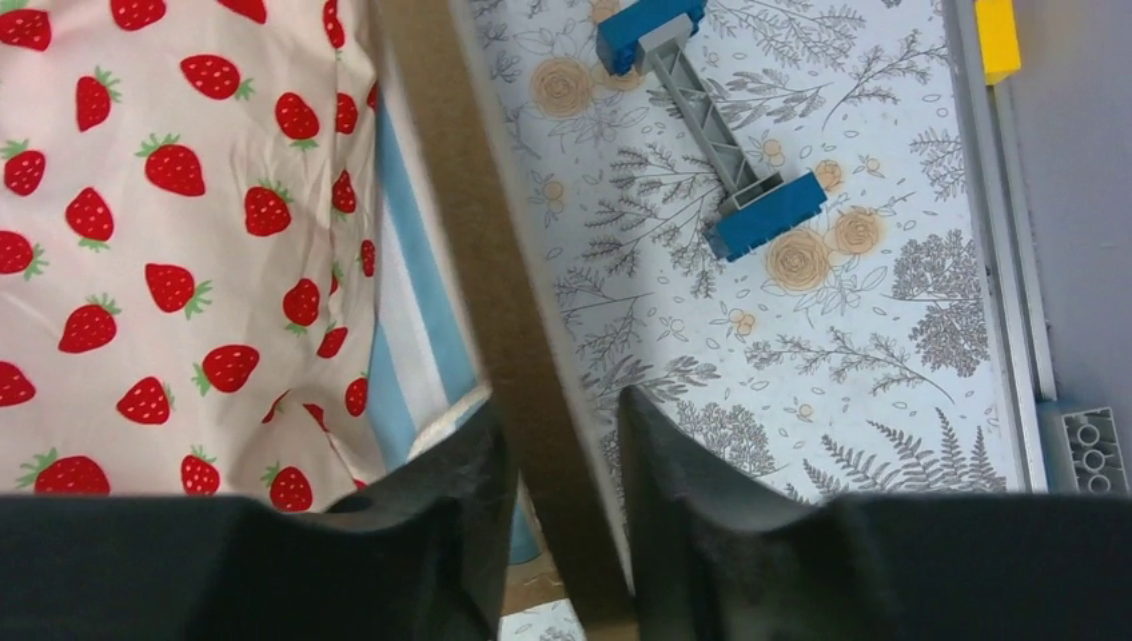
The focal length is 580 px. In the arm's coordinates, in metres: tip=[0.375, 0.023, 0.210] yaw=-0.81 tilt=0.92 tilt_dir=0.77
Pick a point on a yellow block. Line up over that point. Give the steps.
Yellow block: at (992, 30)
Going straight down, the gripper lands at: (568, 398)
Error right in the image ~ 0.274 m
Error up in the image ~ 0.222 m
Image right, in the arm's axes = (cos(yaw), sin(yaw)) = (cos(-0.81), sin(-0.81)) = (0.689, -0.724)
Image up, in the arm's axes = (-sin(yaw), cos(yaw)) = (0.724, 0.689)
Move = error right * image right + error up * image up = 0.274 * (0.689, -0.724) + 0.222 * (0.724, 0.689) = (0.350, -0.045) m
Target = tip + move = (0.375, 0.023) + (0.350, -0.045) = (0.725, -0.022) m
Length of the move = sqrt(0.350**2 + (-0.045)**2) = 0.353 m
Lined up before moving (within 0.02 m)? 0.353 >= 0.02, so no
